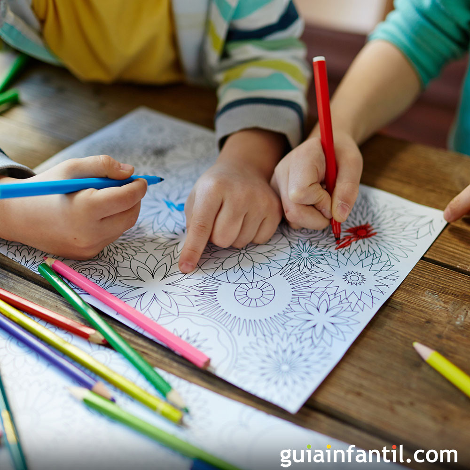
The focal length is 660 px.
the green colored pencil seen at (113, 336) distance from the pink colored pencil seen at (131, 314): 0.02m
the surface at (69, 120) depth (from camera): 0.72m
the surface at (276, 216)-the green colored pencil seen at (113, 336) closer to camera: the green colored pencil seen at (113, 336)
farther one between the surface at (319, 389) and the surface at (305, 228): the surface at (305, 228)
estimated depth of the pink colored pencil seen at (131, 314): 0.49m
